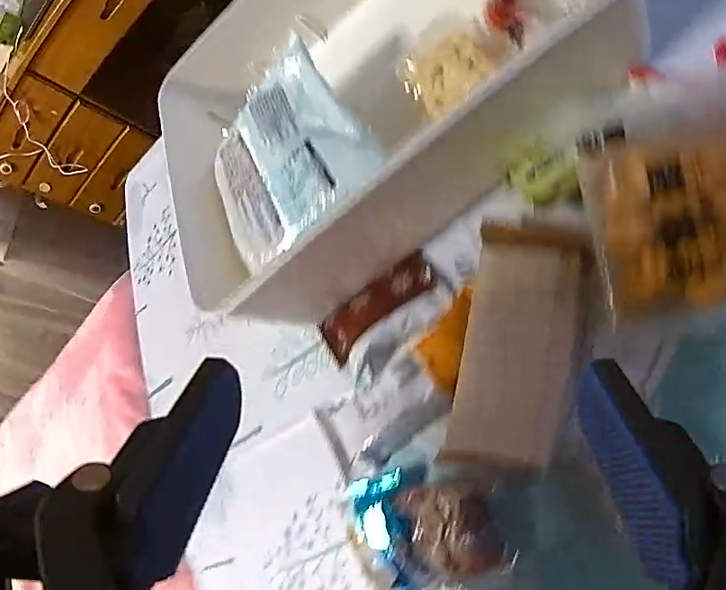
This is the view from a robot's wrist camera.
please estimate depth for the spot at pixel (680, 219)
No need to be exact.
20 centimetres.
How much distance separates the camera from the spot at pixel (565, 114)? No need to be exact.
27 centimetres.
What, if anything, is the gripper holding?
The gripper does not appear to be holding anything, as its jaws are open and apart.
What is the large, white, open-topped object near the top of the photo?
It is a white plastic bin.
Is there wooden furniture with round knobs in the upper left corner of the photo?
Yes, there is.
